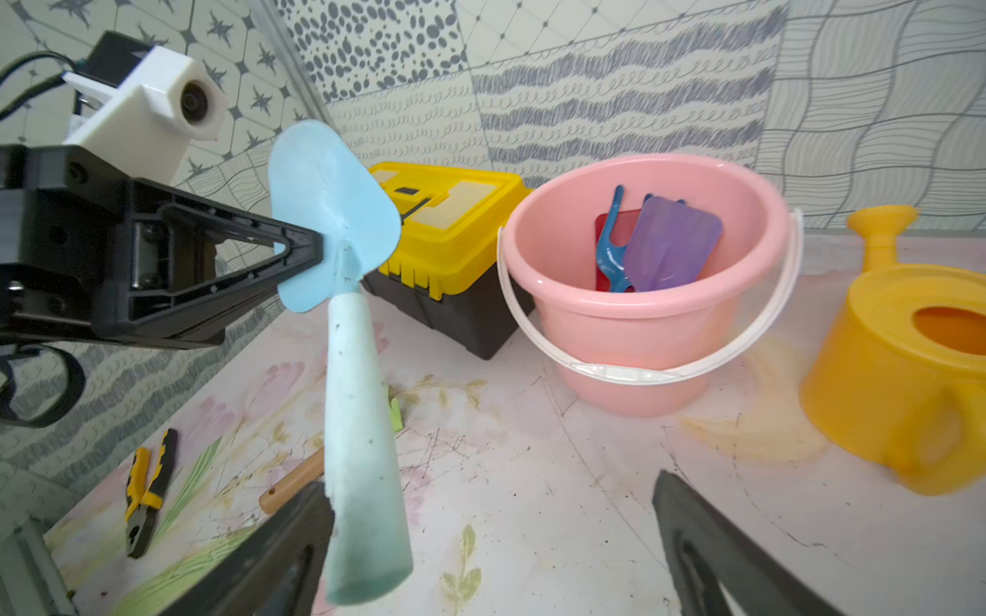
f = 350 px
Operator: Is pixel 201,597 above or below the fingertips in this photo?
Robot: Below
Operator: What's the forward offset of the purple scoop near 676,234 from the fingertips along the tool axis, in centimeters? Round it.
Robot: 26 centimeters
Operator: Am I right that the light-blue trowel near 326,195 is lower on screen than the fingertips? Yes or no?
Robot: No
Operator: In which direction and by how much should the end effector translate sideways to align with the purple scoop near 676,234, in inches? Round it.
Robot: 7 inches right
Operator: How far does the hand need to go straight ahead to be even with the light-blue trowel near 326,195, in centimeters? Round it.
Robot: 11 centimeters
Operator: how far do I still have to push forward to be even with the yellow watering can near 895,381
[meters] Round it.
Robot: 0.13 meters
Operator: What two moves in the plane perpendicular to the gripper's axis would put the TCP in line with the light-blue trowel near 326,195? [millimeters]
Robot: 82 millimeters left / 55 millimeters up
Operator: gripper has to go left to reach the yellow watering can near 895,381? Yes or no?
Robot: No
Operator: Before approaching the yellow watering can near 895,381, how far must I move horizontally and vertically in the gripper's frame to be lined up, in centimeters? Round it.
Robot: 27 centimeters right / 6 centimeters down
